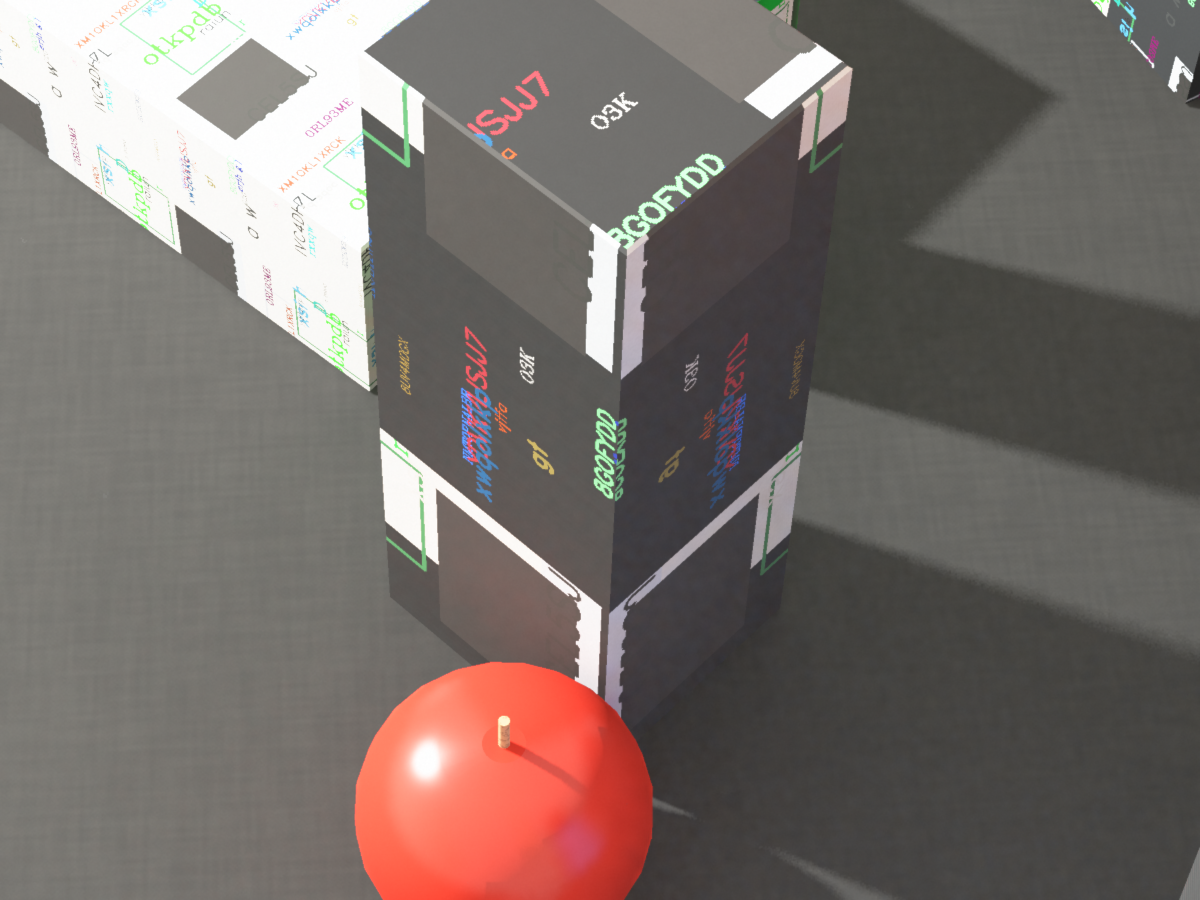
1. Looking at this photo, what's the depth of the box near (596, 324)?
[A] 104.5 cm
[B] 296.1 cm
[C] 175.9 cm
[D] 62.1 cm
[D]
2. Looking at this photo, what's the depth of the spot at (505, 703)?
[A] 34.5 cm
[B] 70.3 cm
[C] 17.0 cm
[D] 8.3 cm
[B]
3. Looking at this photo, what's the depth of the spot at (690, 337)?
[A] 64.2 cm
[B] 44.9 cm
[A]
4. Looking at this photo, what's the depth of the spot at (688, 226)?
[A] 60.8 cm
[B] 95.0 cm
[A]
5. Looking at this photo, what's the depth of the spot at (959, 245)?
[A] 85.8 cm
[B] 172.0 cm
[A]
6. Looking at this photo, what's the depth of the spot at (236, 487)?
[A] 32.4 cm
[B] 80.8 cm
[C] 127.5 cm
[D] 51.2 cm
[B]
7. The spot at (444, 285) — depth?
[A] 65.8 cm
[B] 124.2 cm
[A]
8. How far does the camera sit from the spot at (218, 258)?
[A] 38.9 cm
[B] 83.5 cm
[B]
